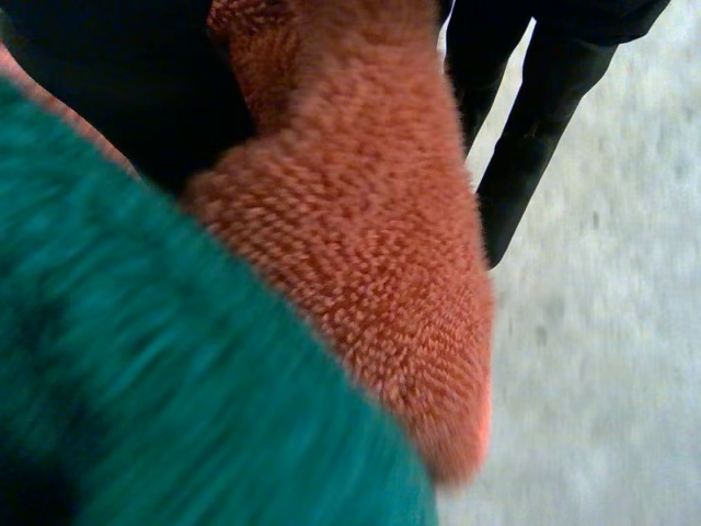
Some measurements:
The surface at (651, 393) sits 44 centimetres from the camera.
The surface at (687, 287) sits 45 centimetres from the camera.
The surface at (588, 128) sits 50 centimetres from the camera.
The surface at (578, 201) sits 48 centimetres from the camera.
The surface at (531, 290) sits 47 centimetres from the camera.
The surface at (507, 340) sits 46 centimetres from the camera.
